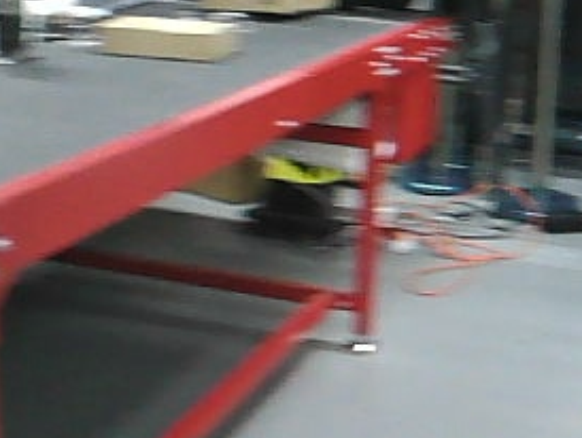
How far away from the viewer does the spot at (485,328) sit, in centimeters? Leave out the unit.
284.5
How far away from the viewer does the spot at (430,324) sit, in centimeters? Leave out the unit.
286.6
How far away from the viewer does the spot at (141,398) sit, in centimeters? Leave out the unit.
241.4
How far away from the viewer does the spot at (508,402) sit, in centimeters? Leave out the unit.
243.1
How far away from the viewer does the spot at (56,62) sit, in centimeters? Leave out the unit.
184.4
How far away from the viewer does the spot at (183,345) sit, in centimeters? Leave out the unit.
267.8
